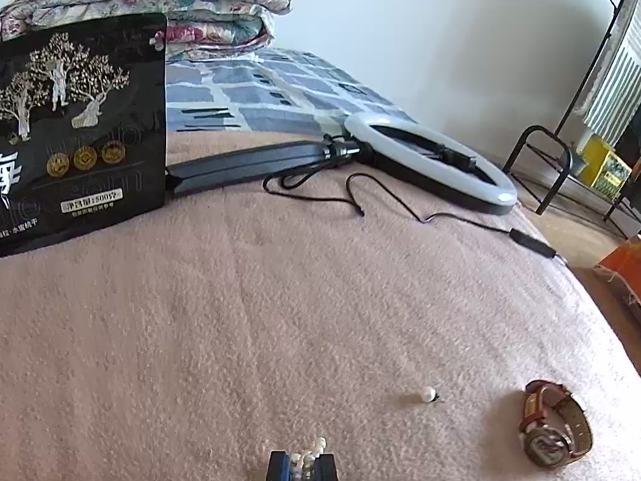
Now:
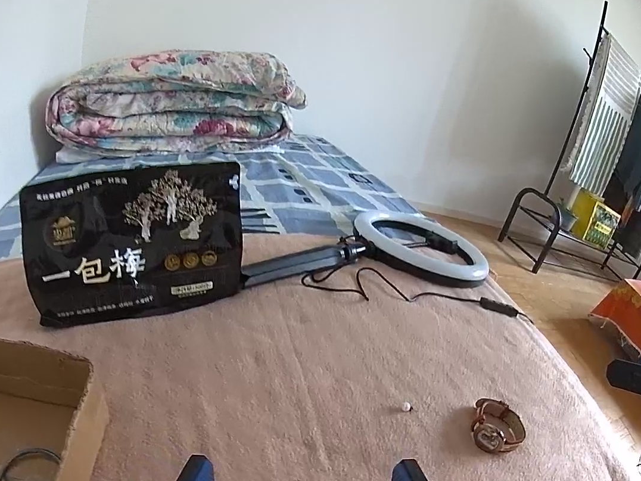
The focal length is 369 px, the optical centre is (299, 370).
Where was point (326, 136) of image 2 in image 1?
[314, 52]
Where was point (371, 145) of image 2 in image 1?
[365, 64]
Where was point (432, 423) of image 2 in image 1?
[467, 423]
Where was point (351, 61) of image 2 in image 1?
out of view
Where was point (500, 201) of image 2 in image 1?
[502, 137]
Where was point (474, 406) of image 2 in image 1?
[524, 390]
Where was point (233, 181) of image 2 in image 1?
[155, 40]
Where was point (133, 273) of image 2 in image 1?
[4, 189]
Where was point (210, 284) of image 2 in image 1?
[119, 193]
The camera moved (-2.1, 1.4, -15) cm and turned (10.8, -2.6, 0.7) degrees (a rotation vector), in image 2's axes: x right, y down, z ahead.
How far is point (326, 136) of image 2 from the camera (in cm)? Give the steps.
Same point in image 1: (314, 52)
Lens distortion: too large to triangulate
Depth by eye ~ 139.7 cm
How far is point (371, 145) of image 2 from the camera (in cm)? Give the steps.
Same point in image 1: (365, 64)
Lens distortion: too large to triangulate
Depth by eye ~ 146.7 cm
